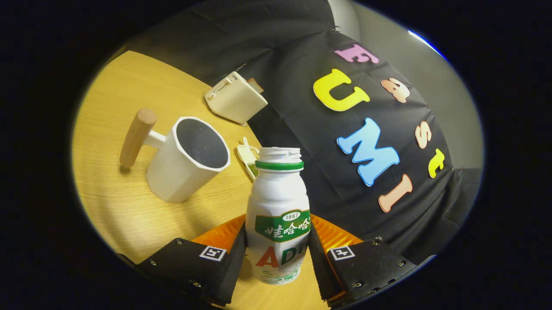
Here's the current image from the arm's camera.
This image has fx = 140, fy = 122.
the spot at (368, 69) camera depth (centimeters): 56.3
